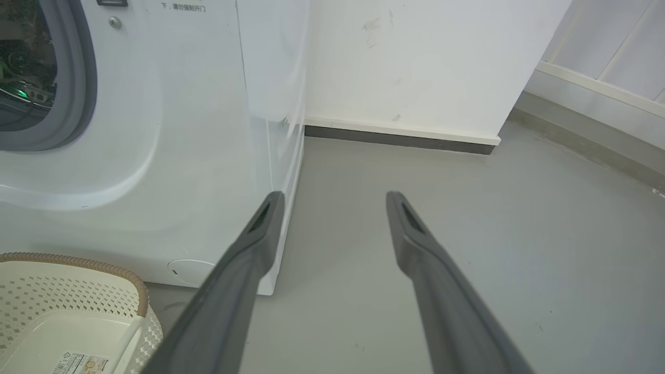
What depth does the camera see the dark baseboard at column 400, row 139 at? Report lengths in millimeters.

917 mm

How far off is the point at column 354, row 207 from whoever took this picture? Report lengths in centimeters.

69 cm

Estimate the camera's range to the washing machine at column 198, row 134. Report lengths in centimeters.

24 cm

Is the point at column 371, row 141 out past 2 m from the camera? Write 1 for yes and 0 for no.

0

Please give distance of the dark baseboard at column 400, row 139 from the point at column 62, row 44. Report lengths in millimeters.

860 mm

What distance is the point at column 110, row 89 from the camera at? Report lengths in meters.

0.23 m

